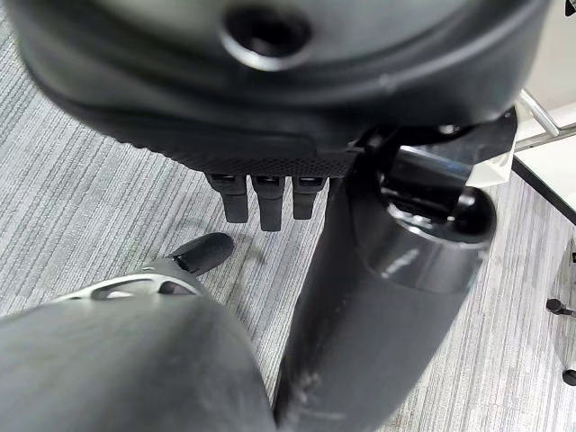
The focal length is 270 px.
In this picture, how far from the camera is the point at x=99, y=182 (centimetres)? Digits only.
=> 54.2
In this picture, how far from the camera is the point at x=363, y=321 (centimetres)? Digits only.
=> 7.9
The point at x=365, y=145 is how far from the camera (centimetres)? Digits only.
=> 6.9
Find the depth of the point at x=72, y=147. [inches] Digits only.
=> 20.8
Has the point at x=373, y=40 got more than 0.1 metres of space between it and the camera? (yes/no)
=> no
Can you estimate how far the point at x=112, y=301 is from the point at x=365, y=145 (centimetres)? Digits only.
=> 15.3
